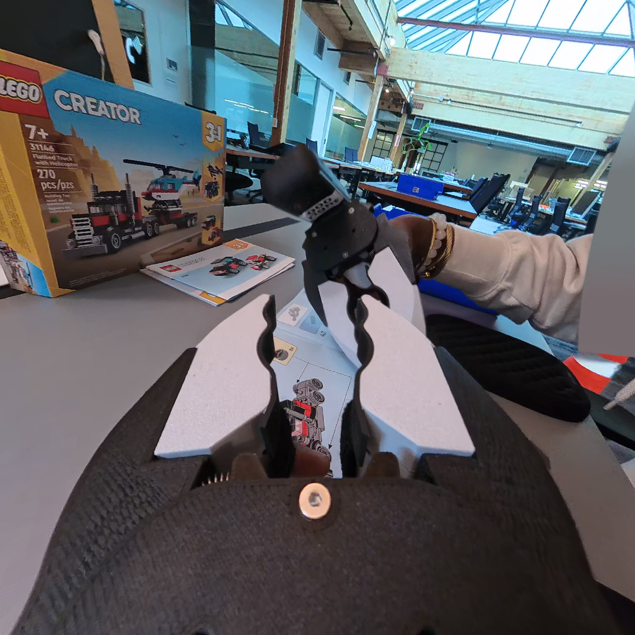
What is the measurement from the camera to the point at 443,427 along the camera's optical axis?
6.6cm

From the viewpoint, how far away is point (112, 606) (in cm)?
3.8

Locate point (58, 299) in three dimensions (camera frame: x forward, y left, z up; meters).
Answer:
(0.268, 0.261, 0.018)

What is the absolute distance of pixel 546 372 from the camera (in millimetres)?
301

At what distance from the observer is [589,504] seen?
196 mm

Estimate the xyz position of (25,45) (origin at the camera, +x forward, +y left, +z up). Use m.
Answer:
(0.261, 0.286, 0.267)

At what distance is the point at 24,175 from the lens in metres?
0.217

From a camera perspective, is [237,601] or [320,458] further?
[320,458]

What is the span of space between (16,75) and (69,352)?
205mm

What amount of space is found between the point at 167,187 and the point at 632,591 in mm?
526

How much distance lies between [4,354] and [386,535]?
0.963 ft

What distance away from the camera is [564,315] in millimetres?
313

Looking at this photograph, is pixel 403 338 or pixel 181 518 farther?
pixel 403 338

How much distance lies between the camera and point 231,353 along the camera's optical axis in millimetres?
90

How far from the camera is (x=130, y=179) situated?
0.960 ft

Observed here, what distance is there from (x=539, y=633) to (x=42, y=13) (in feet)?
1.710

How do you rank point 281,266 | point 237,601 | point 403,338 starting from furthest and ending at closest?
point 281,266 → point 403,338 → point 237,601

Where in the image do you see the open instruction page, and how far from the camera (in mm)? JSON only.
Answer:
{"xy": [311, 381], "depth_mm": 241}
